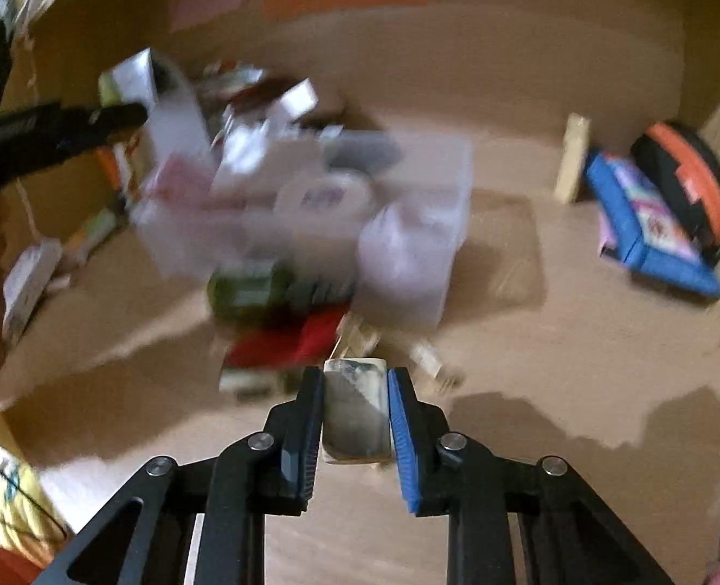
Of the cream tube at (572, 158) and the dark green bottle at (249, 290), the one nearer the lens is the dark green bottle.
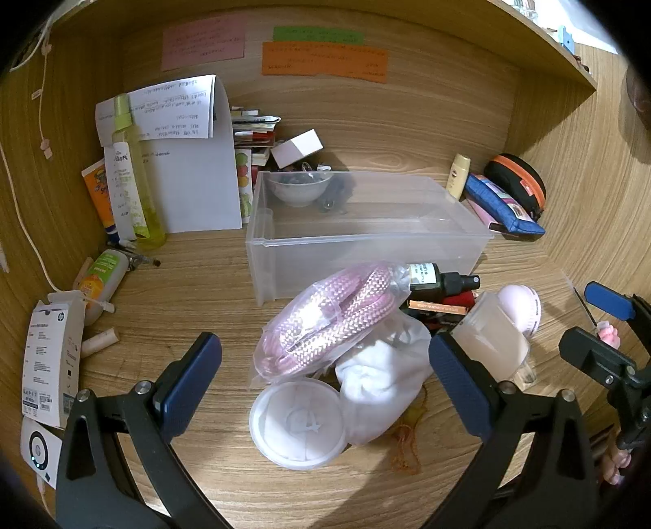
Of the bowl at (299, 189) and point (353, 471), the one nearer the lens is point (353, 471).
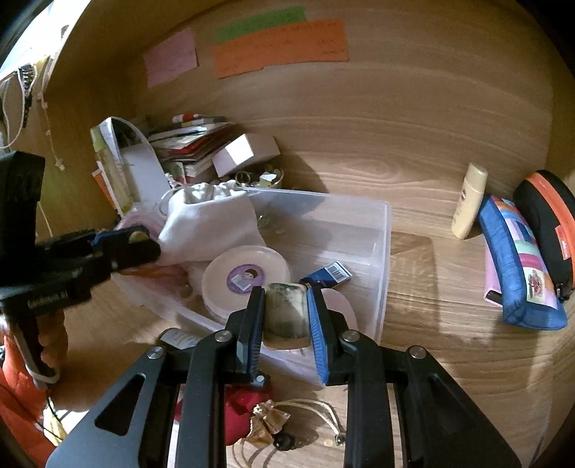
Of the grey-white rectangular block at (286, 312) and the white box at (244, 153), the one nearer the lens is the grey-white rectangular block.
